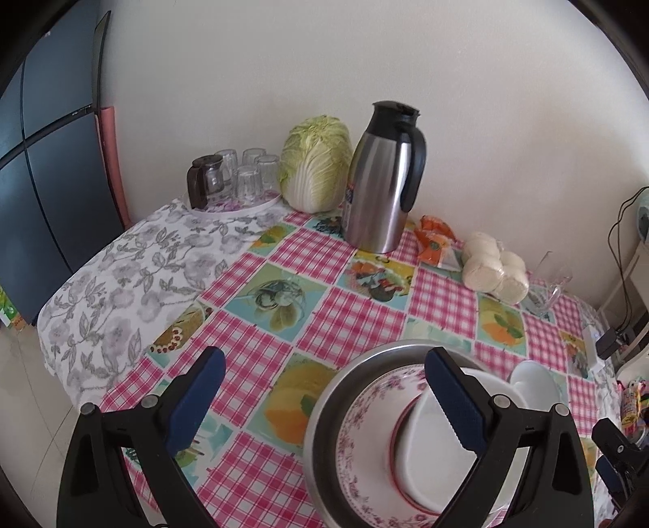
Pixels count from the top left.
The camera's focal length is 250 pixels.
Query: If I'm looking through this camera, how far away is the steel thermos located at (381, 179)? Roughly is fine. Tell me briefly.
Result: Estimated at 15in.
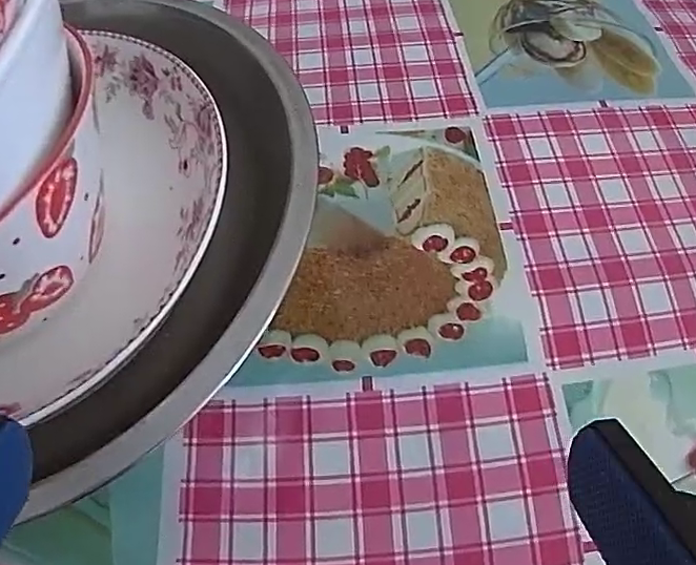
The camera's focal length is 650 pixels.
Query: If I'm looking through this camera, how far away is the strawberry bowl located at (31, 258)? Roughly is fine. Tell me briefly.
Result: Estimated at 6in.
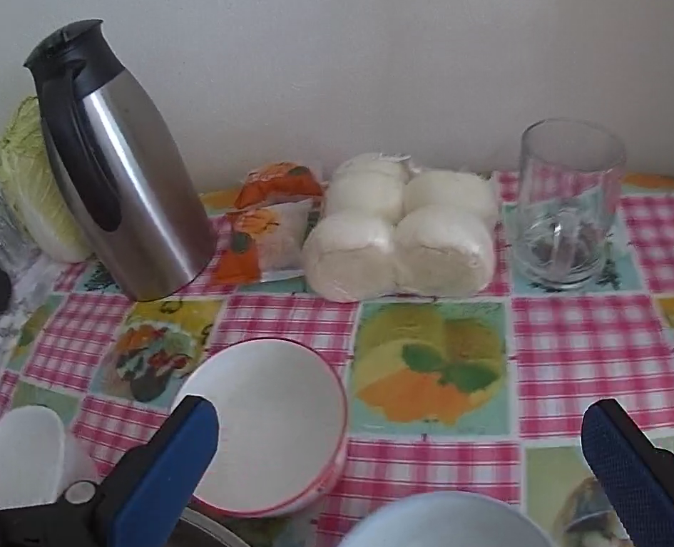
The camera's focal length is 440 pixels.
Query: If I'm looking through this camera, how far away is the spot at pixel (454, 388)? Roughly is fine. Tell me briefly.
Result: Estimated at 11in.
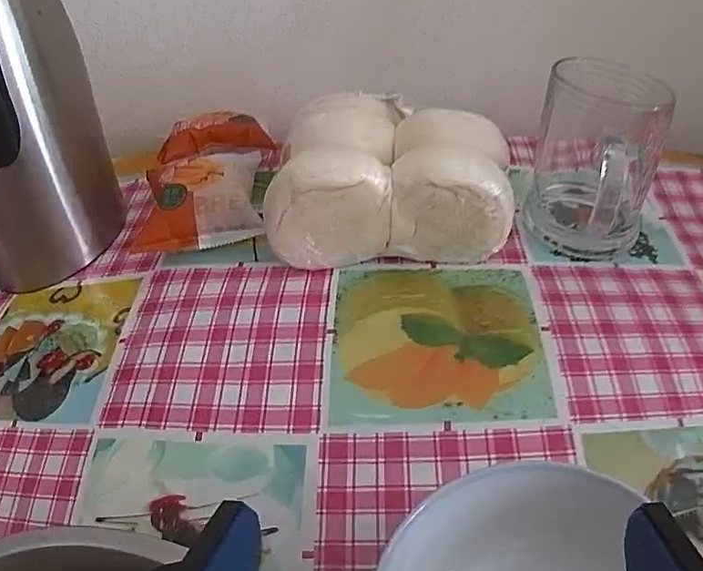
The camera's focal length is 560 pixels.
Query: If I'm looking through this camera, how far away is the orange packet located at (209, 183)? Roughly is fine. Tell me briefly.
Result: Estimated at 14in.
